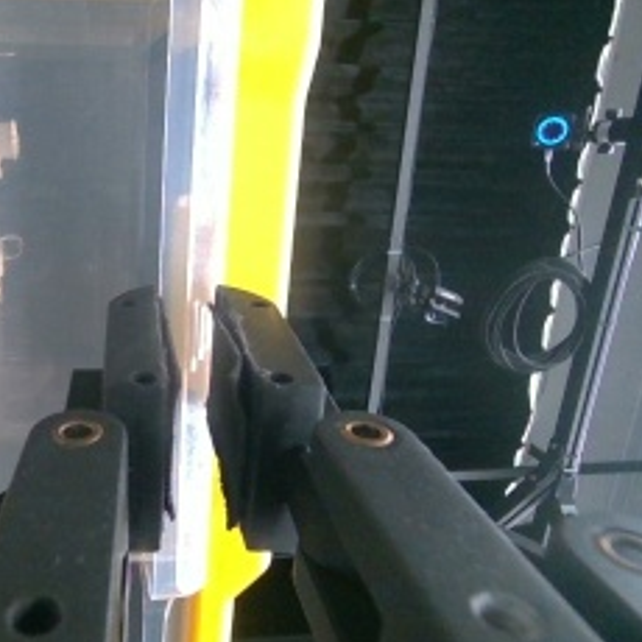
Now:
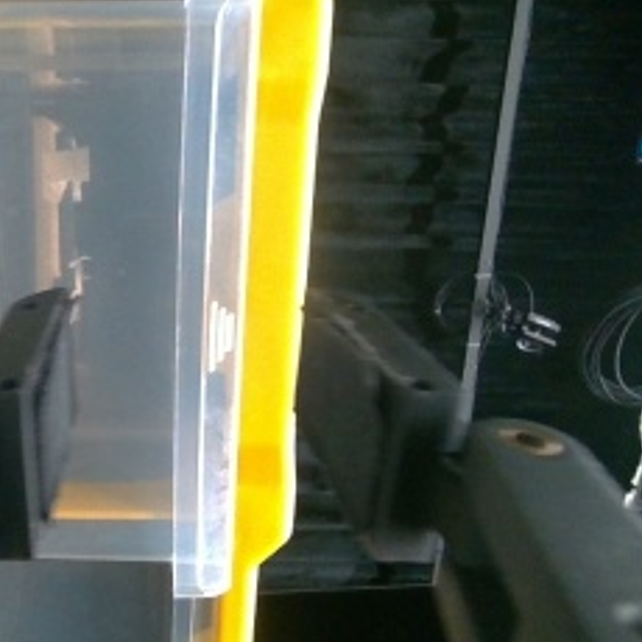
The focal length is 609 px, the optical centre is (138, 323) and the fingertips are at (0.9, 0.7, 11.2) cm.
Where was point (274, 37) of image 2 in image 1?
[261, 11]
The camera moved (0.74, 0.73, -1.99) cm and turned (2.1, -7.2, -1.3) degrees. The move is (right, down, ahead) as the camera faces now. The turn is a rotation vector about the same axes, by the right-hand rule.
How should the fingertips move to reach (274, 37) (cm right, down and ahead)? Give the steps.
Same point in image 1: (261, 11)
Lens distortion: small
Without the rotation = (261, 11) rotated by (-2.1, 7.2, 1.3) degrees = (347, 32)
Parallax in x = 347 - 274 = 73 px
Pixels from centre = 347 - 138 = 209 px
Depth = (focal length · move right - pixels from centre · move ahead) / parallax = (609 · 0.74 - 209 · (-1.99)) / 73 = (450.66 - (-415.91)) / 73 = 866.57 / 73 = 11.9 cm
Right of the camera = (x - centre x) · depth / focal length = (274 - 138) · 11.9 / 609 = 2.7 cm
Down from the camera = (y - centre y) · depth / focal length = (37 - 323) · 11.9 / 609 = -5.6 cm
Offset = (right, down, depth) - fingertips = (2.7, -5.6, 11.9) - (0.9, 0.7, 11.2) = (1.8, -6.3, 0.7) cm
Between the fingers? no
